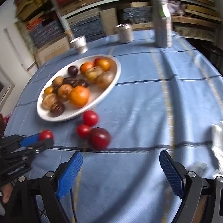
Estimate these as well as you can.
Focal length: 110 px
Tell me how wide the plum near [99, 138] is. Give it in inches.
1.5
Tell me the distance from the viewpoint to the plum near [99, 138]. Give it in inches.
6.5
